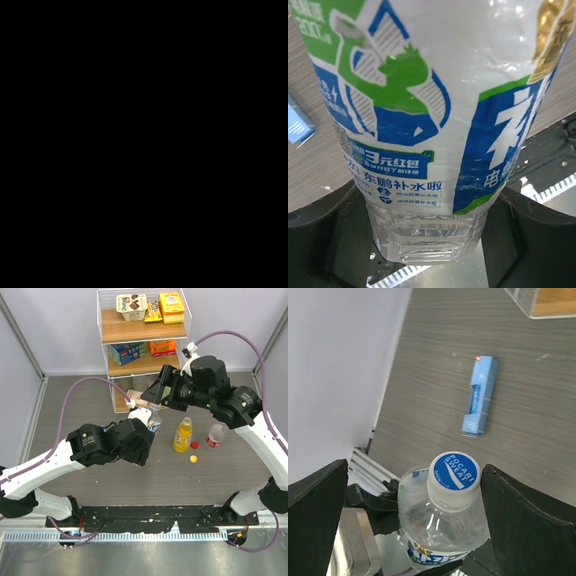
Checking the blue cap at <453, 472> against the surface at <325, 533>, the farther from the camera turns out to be the blue cap at <453, 472>.
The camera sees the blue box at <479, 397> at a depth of 0.547 m.
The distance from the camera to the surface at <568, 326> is 0.478 m.
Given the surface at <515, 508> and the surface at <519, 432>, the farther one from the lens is the surface at <519, 432>.
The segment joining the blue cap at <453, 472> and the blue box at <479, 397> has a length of 0.420 m.
